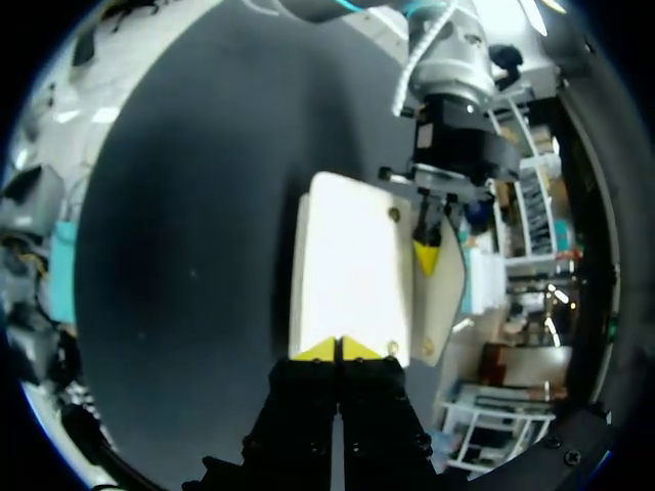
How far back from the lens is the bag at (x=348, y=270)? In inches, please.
7.9

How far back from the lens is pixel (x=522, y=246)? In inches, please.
81.3

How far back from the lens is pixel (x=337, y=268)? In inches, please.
7.7

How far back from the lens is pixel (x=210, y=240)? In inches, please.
7.1

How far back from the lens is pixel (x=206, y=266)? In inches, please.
6.9

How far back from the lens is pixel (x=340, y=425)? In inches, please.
9.9

